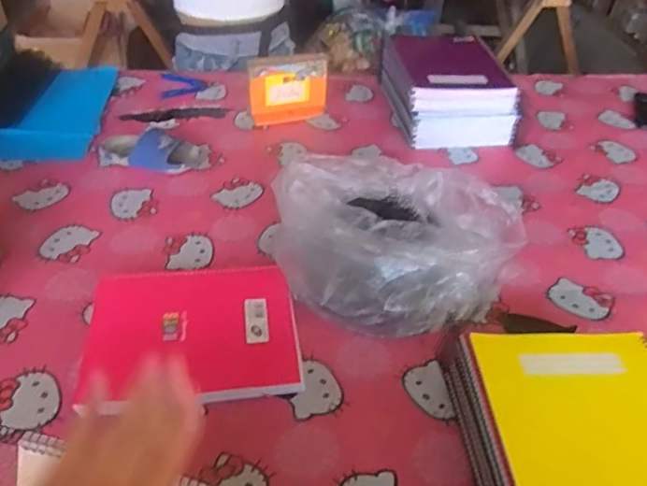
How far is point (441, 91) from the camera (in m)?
1.097
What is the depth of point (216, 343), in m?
0.698
